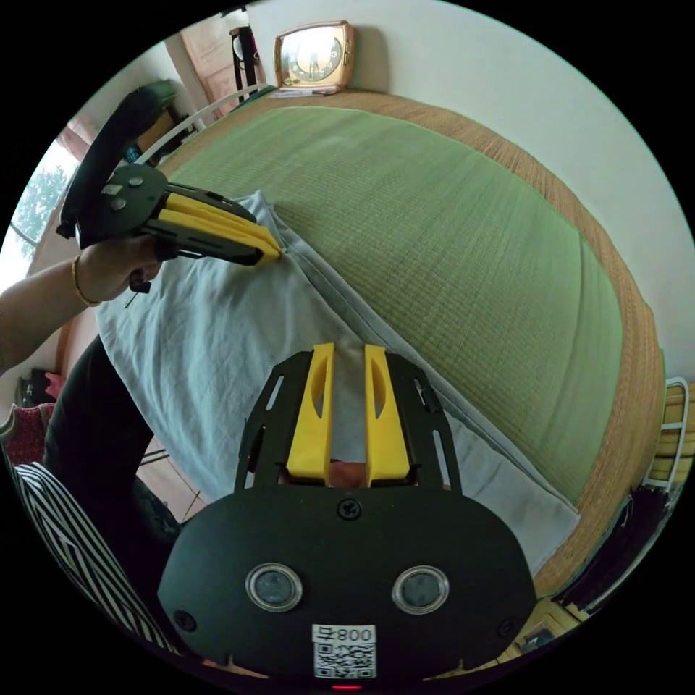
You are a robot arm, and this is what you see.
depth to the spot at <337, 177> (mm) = 309
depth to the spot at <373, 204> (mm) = 295
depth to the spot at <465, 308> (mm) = 260
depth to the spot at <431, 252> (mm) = 277
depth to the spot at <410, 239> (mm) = 281
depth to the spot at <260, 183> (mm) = 316
